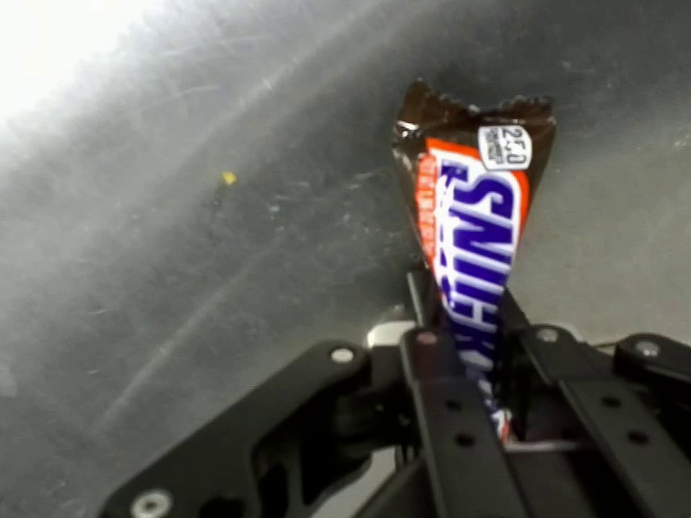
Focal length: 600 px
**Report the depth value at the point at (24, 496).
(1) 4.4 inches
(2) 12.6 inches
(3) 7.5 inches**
(3)

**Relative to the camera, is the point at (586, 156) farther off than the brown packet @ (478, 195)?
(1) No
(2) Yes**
(2)

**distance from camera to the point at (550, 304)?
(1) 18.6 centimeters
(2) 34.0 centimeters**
(1)

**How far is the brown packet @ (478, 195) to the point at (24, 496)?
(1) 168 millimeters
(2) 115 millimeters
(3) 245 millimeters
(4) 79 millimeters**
(1)

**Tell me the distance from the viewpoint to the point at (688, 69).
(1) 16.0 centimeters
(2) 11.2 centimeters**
(1)

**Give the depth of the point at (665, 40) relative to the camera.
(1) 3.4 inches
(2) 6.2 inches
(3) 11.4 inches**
(2)

